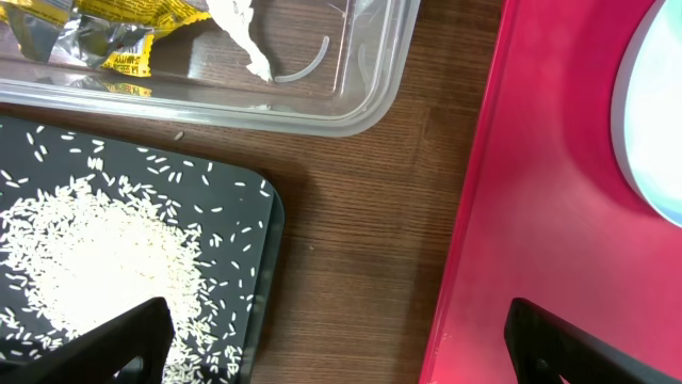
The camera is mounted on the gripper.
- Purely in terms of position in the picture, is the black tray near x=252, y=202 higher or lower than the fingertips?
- higher
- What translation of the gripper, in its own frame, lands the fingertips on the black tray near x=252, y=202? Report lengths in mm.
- 55 mm left, 27 mm down, 119 mm forward
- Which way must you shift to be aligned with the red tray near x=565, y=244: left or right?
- right
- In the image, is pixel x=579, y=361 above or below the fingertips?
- below
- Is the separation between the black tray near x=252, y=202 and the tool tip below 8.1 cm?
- no
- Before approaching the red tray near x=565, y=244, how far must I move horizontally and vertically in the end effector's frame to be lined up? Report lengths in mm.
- 158 mm right, 67 mm down
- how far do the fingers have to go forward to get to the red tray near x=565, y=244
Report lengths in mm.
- 131 mm
